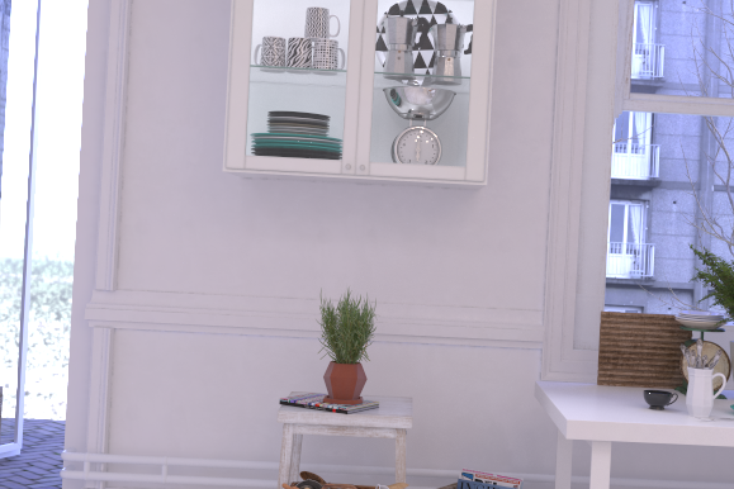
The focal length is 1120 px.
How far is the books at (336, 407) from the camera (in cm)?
342.9
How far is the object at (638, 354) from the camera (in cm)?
360.4
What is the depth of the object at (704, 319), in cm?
351.3
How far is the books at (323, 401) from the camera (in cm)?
342.9
